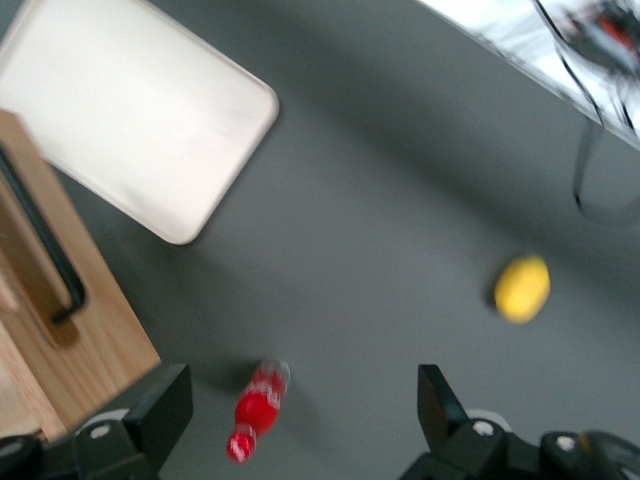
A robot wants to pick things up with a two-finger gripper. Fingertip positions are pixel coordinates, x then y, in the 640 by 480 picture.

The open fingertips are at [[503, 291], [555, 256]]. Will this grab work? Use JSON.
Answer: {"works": false, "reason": "finger_hits_object"}

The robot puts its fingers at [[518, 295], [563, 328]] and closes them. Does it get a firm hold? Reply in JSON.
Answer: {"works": false, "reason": "finger_hits_object"}

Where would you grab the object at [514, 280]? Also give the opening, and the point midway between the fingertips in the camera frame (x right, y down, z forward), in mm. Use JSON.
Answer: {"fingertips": [[496, 269], [543, 303]], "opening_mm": 84, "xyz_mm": [280, 66, 549]}

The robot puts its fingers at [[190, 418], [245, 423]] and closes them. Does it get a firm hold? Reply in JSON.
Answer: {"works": false, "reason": "finger_hits_object"}

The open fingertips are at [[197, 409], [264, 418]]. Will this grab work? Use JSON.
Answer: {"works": false, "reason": "slips"}

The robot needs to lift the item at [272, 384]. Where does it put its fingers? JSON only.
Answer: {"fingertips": [[229, 418], [267, 442]]}

